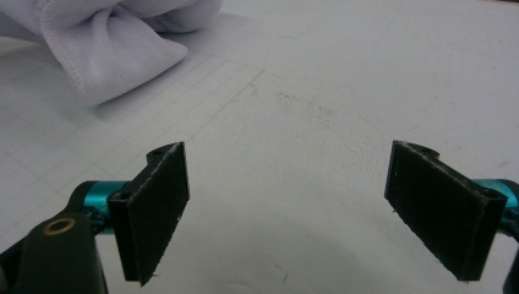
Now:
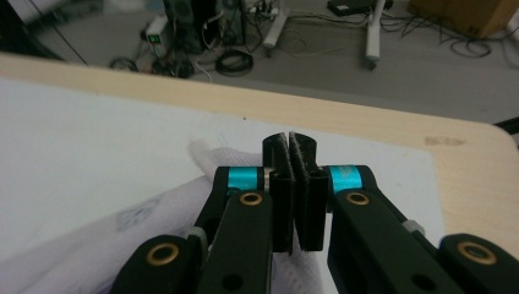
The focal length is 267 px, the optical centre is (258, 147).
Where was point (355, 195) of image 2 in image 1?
on the gripper
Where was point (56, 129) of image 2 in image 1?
out of view
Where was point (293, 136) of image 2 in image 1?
on the gripper
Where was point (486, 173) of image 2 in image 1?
out of view
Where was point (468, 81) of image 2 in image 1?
out of view
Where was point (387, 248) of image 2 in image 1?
on the gripper
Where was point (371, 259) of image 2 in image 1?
on the gripper
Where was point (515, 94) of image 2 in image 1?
out of view
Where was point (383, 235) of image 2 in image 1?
on the gripper
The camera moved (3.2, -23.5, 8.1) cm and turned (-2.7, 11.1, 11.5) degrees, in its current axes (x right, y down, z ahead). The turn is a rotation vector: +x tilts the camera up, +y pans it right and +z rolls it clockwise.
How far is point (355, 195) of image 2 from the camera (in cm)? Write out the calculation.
Same point in image 1: it moves with the camera, so can't triangulate
Depth by eye ≈ 7.3 cm
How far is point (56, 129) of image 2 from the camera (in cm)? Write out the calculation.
Same point in image 1: out of view, so can't triangulate
Depth by eye ≈ 30.2 cm
